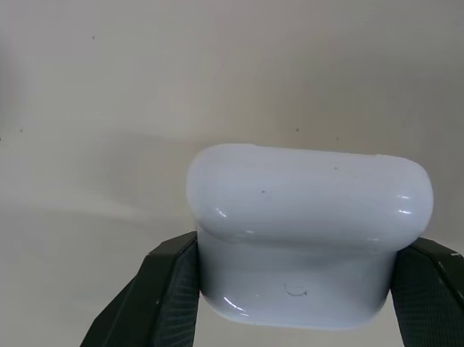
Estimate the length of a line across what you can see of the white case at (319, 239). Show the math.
Actual size ≈ 5.0 cm
Edge pixels: (197, 230), (406, 247)
Size in pixels = √((406 - 197)² + (247 - 230)²) = 210 px
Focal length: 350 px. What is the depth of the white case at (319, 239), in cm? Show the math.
Depth = focal length × actual size / size in pixels = 350 × 5.0 / 210 = 8.3 cm
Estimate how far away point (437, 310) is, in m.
0.070
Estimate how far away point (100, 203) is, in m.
0.124
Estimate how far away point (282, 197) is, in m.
0.074
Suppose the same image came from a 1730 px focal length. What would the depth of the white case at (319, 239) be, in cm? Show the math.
Depth = focal length × actual size / size in pixels = 1730 × 5.0 / 210 = 41.2 cm
